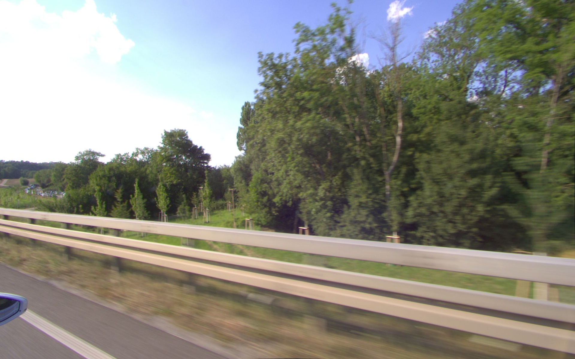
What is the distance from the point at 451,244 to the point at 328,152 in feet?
48.7

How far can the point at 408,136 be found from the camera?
22341mm

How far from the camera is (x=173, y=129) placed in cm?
6194

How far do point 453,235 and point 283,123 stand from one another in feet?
44.4

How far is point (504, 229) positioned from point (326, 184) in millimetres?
13650

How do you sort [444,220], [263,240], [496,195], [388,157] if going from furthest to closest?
1. [263,240]
2. [388,157]
3. [444,220]
4. [496,195]

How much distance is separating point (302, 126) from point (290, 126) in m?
3.48

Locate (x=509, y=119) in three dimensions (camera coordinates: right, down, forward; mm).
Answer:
(18746, -5318, 24878)

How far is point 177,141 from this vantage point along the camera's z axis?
2411 inches

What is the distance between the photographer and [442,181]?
18.4 metres

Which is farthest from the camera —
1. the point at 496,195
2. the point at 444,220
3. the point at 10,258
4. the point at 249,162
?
the point at 249,162

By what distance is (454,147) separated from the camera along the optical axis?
1758cm

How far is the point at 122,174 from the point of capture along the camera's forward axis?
156ft

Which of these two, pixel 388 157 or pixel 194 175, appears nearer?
pixel 388 157

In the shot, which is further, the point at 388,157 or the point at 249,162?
the point at 249,162

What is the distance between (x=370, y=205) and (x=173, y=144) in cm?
5067

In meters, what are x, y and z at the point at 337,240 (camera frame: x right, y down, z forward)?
(5.06, 5.39, 29.72)

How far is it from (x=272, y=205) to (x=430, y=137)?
20406 mm

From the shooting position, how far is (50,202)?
42423mm

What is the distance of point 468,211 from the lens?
17021mm

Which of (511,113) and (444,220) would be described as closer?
(444,220)

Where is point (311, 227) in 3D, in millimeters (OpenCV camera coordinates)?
(3046, 5240, 37278)

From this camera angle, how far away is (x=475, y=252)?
18569 millimetres
